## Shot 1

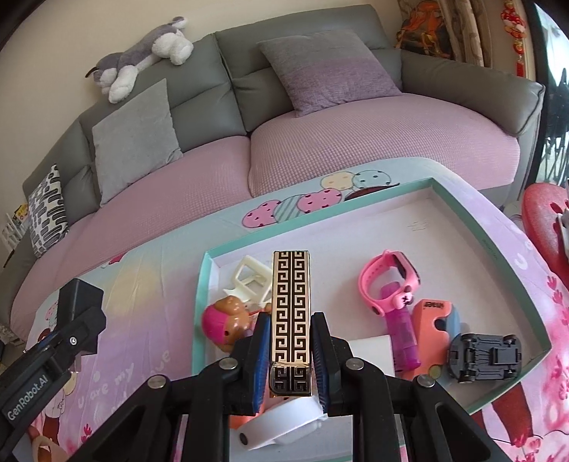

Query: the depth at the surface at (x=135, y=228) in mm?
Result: 482 mm
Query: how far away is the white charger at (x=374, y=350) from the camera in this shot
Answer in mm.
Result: 138 mm
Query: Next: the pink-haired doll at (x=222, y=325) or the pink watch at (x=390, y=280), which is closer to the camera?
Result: The pink-haired doll
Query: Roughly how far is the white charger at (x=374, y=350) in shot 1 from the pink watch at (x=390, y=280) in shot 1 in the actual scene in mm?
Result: 81 mm
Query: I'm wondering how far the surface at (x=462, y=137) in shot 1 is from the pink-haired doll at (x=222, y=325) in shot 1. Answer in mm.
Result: 623 mm
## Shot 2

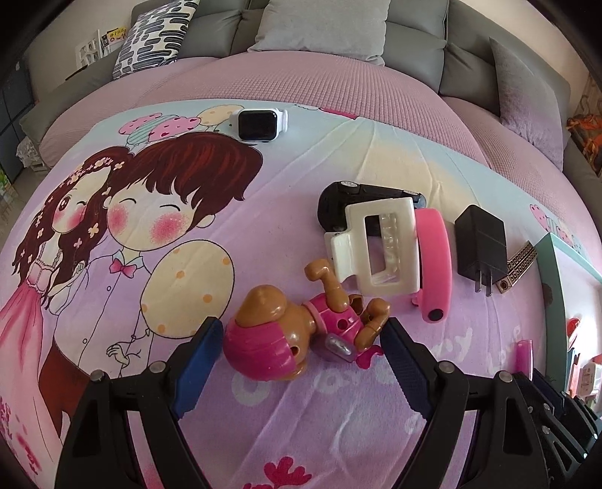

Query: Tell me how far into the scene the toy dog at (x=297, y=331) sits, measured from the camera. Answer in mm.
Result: 92 mm
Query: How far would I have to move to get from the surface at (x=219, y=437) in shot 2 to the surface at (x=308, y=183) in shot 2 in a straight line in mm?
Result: 176 mm
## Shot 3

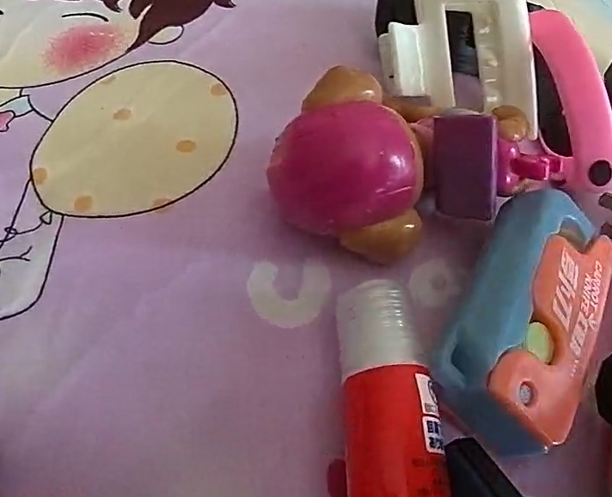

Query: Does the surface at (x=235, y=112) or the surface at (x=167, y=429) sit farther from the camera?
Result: The surface at (x=235, y=112)
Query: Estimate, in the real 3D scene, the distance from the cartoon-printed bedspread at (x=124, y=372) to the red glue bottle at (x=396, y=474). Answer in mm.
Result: 64 mm
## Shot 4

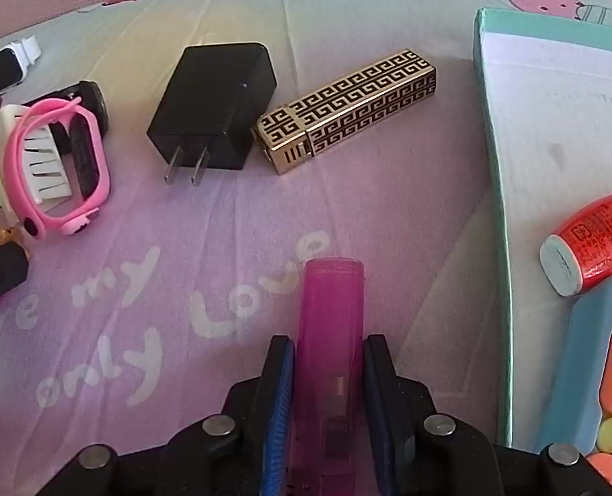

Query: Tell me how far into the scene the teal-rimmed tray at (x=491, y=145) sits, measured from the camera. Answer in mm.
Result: 124 mm
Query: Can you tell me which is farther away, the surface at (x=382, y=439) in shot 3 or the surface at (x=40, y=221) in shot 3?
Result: The surface at (x=40, y=221) in shot 3
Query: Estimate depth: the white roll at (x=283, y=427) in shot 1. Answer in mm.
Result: 105 mm
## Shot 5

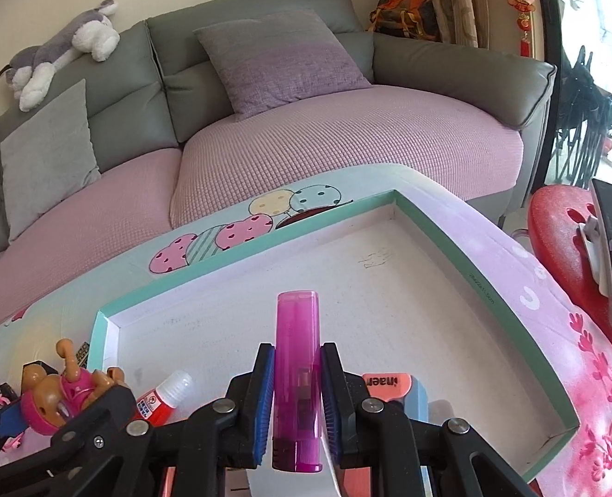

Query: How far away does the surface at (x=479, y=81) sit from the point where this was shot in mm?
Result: 544 mm
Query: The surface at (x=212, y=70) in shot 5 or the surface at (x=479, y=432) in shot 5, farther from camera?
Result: The surface at (x=212, y=70) in shot 5
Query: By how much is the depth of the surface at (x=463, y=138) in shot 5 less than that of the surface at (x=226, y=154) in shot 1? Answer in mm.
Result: 182 mm
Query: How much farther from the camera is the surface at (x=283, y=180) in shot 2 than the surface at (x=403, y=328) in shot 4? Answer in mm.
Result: 44 mm
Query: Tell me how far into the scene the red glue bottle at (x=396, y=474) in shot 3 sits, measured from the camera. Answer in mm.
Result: 95 mm
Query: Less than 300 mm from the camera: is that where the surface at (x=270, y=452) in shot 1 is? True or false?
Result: True
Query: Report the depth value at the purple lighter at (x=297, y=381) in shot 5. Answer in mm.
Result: 106 mm
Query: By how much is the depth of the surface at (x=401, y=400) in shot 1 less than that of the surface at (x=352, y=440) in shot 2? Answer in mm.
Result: 34 mm
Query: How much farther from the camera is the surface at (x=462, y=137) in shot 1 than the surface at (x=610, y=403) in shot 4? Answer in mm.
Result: 339 mm
